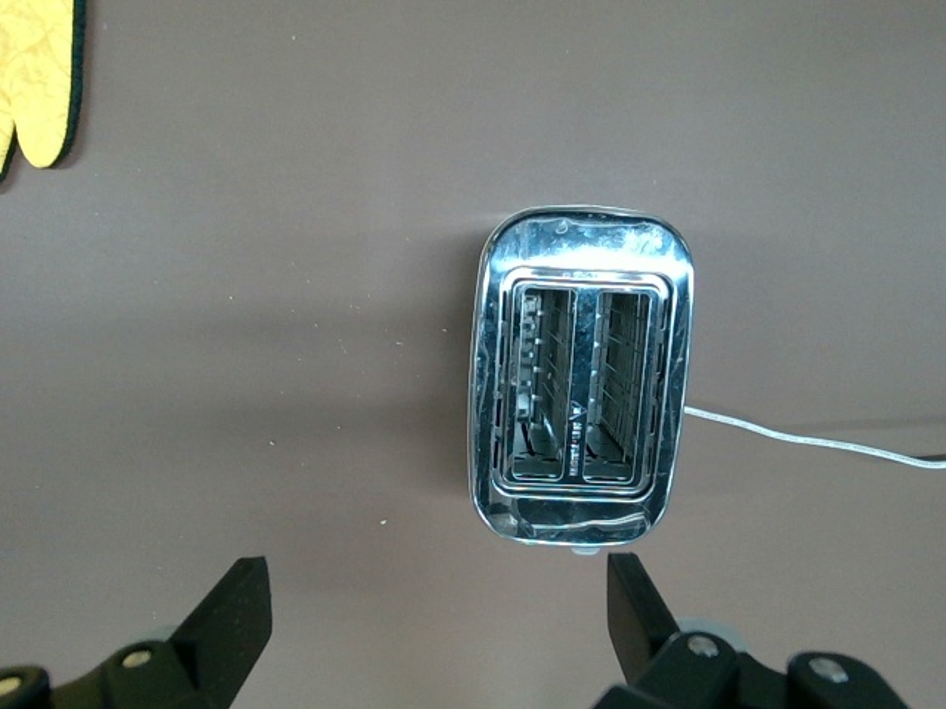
- Is the chrome two-slot toaster less than 0.2 m away from the gripper tips or not? Write 1 for yes and 0 for no.
- 0
